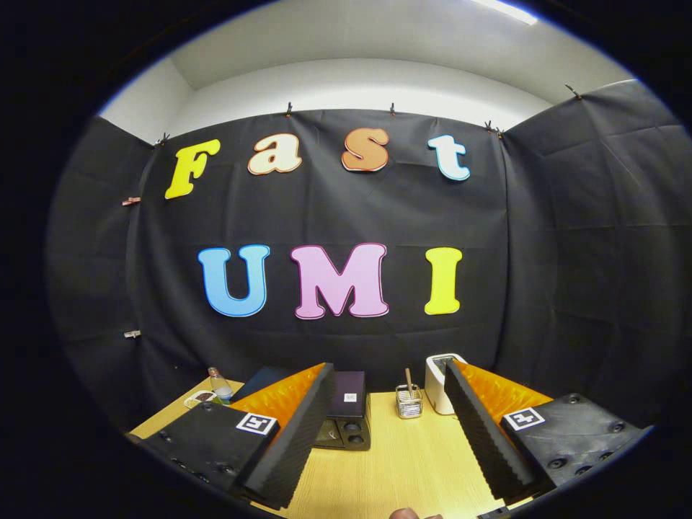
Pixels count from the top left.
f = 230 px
**What's the camera-distance offset of the white appliance seen at (436, 382) beyond the toaster oven seen at (349, 422)? Answer in a sentence.**
The depth of the white appliance seen at (436, 382) minus the depth of the toaster oven seen at (349, 422) comes out to 223 millimeters.

**What's the camera-distance offset of point (500, 259) beyond point (364, 390)? Answer in a sentence.**
The depth of point (500, 259) minus the depth of point (364, 390) comes out to 385 millimeters.

**What distance separates the toaster oven seen at (349, 422) from the white appliance seen at (436, 382)? Answer in a sentence.**
The distance separating the toaster oven seen at (349, 422) and the white appliance seen at (436, 382) is roughly 364 millimeters.

**Compute the norm of the vector from point (305, 364) to point (258, 225). Tell me briefly.**
Straight-line distance, point (305, 364) to point (258, 225): 664 millimeters.

**is the camera less than 570 millimeters away from point (258, 225)**
no

